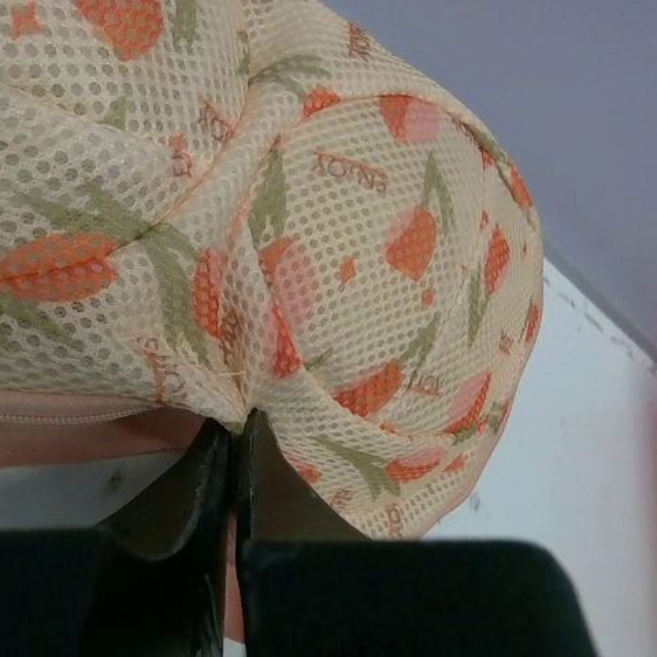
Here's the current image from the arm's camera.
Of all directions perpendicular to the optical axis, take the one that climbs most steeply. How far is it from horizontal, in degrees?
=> Around 43 deg.
